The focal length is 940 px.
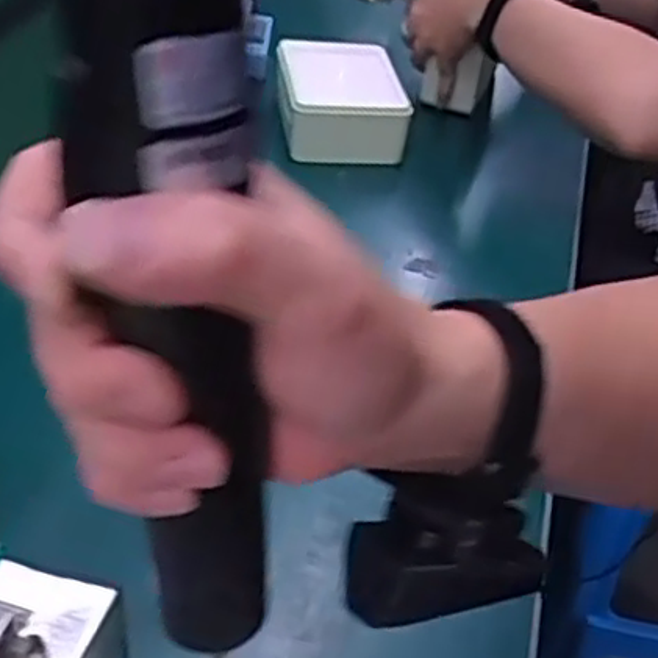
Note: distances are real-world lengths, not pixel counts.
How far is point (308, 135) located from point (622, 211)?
39.5 centimetres

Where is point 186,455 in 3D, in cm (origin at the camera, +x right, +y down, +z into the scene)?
(-3.4, 3.1, 22.6)

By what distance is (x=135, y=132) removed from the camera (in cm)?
19.2

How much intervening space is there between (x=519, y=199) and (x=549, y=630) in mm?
568

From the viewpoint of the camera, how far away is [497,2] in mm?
775

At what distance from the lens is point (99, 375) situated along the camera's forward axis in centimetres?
22.1

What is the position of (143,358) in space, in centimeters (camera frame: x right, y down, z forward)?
(-4.3, 0.7, 22.0)

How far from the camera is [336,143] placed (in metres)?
0.82

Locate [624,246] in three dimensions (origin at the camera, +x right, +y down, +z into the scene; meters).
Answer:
(0.328, -0.091, 1.030)

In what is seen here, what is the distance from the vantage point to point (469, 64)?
34.91 inches

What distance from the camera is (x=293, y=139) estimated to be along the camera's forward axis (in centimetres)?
82.5

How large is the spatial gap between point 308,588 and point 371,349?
0.917 ft

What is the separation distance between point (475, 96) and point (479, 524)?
0.70 m

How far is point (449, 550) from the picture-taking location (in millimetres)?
289

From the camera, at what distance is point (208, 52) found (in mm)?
189

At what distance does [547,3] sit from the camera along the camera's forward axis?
0.73 m

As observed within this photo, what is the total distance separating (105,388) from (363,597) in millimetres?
118

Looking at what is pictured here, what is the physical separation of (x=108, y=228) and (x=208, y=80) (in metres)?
0.04
